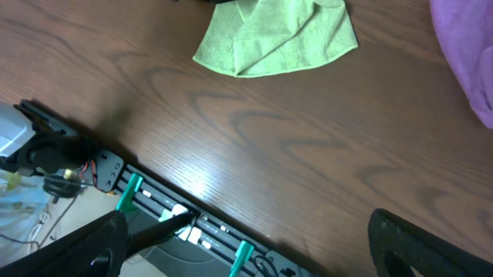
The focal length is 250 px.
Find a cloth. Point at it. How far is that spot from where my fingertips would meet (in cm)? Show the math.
Where the fingertips would meet: at (243, 229), depth ≈ 9.5 cm
Cloth: at (271, 37), depth ≈ 44.5 cm
Forward = object depth − fingertip depth = 44.5 − 9.5 = 35.0 cm
Right of the fingertips ≈ 4.9 cm
Down from the fingertips ≈ -21.4 cm
Distance = √(forward² + right² + down²) = √(35.0² + 4.9² + (-21.4)²) = 41.3 cm
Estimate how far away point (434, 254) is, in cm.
6.3
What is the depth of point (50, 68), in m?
0.564
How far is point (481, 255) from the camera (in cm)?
35.8
